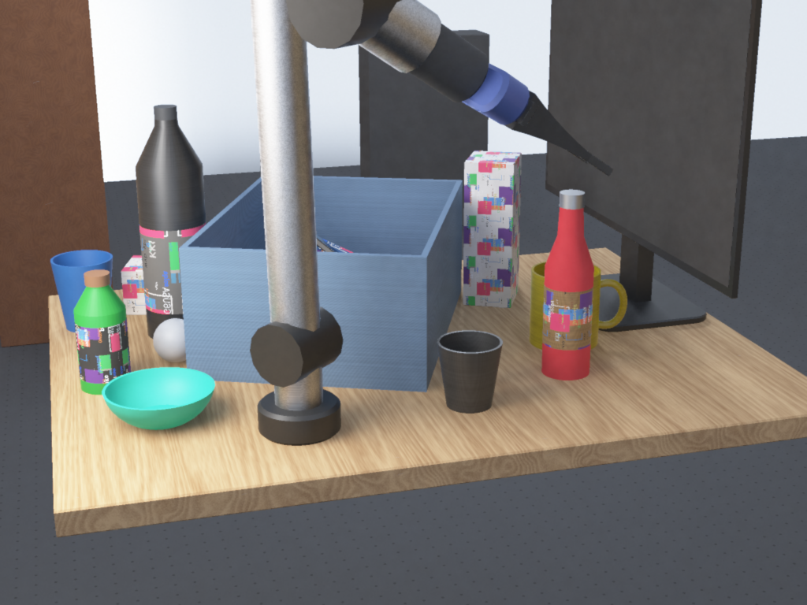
Prompt: In terms of distance from the camera, does the surface at (489, 319) exceed the bowl seen at (158, 395)? Write 1 for yes and 0 for no.
Response: 1

Prompt: closer one? the cup seen at (469, 369) / the monitor seen at (658, 139)
Tell me briefly.
Response: The cup, I think.

Prompt: If you stretched a string from the cup seen at (469, 369) straight to the bowl seen at (158, 395), how long would it be (meters)? Tell me briefly.
Response: It's about 0.37 metres.

Prompt: What's the distance to the surface at (165, 289) from the camera position (meters)? Tell me briefly.
Response: It's 1.66 metres away.

